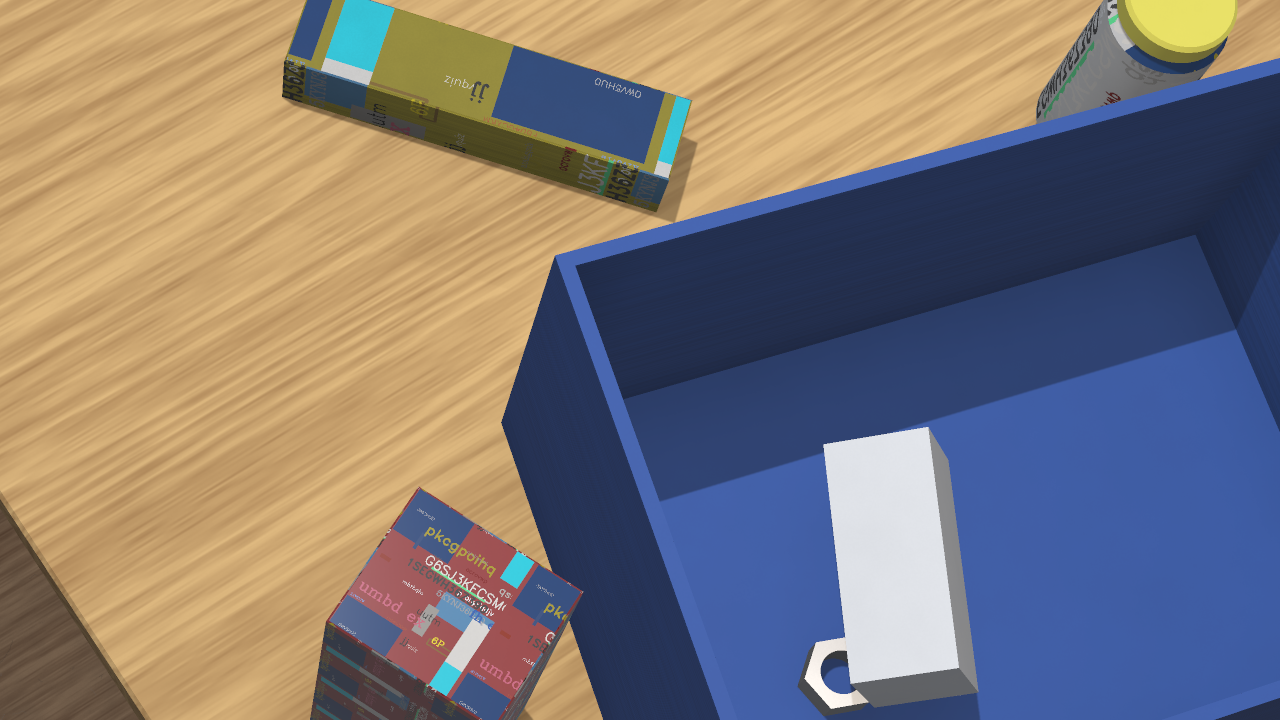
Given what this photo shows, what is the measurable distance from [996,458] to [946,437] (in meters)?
0.027

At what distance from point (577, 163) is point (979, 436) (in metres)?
0.239

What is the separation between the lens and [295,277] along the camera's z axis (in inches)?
51.91

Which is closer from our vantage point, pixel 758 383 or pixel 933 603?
pixel 933 603

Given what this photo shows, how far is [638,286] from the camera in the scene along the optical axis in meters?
1.159

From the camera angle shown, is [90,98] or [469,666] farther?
[90,98]

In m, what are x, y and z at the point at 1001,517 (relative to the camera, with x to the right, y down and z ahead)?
(0.176, 0.077, 1.328)

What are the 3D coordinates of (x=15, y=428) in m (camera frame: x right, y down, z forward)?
(-0.292, 0.032, 1.273)

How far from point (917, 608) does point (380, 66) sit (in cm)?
36.8

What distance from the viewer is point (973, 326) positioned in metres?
1.359

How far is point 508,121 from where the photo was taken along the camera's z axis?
1316mm

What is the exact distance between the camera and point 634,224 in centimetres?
135.4

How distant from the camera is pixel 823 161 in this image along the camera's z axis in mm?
1381

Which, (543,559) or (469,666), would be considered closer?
(469,666)

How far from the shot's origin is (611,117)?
1325 mm

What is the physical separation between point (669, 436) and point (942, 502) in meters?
0.144

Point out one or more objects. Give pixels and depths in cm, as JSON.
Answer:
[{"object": "box", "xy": [486, 98], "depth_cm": 131.8}, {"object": "nut", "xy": [817, 686], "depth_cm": 126.8}]

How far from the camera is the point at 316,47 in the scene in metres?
1.314
